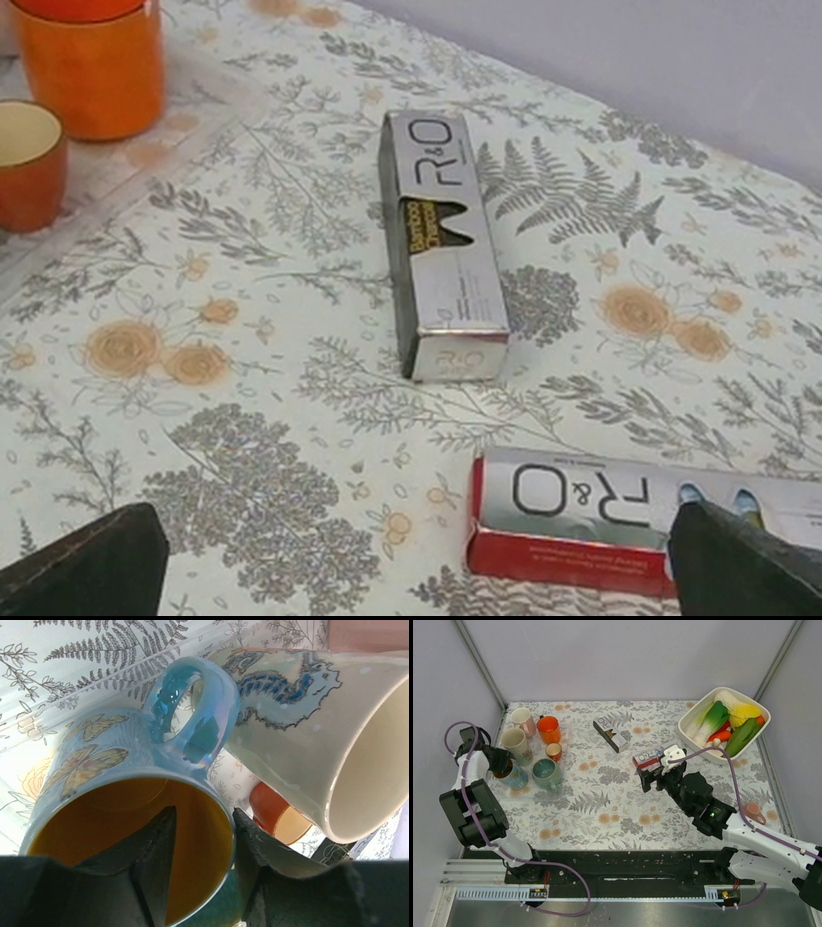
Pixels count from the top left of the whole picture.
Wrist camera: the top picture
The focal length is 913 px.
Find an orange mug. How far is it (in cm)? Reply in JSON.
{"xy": [83, 35], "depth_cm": 51.7}
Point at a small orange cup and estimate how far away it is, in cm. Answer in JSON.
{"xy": [5, 160], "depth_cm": 48.3}
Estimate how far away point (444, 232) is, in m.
0.50
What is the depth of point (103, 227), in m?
0.54
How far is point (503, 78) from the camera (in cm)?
66.3
